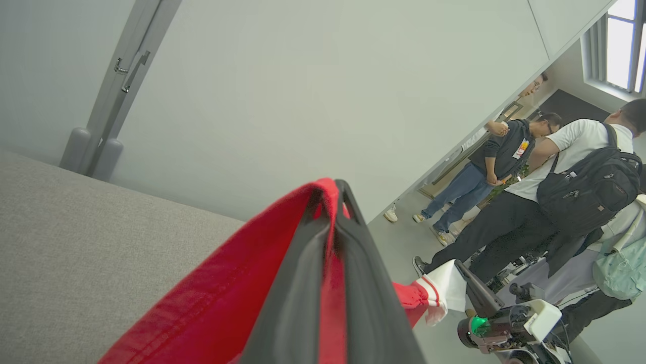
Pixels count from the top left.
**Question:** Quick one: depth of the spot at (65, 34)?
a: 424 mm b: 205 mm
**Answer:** a

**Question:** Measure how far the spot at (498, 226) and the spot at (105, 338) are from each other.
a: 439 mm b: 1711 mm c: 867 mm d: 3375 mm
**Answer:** b

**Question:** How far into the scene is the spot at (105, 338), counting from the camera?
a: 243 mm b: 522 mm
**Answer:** a

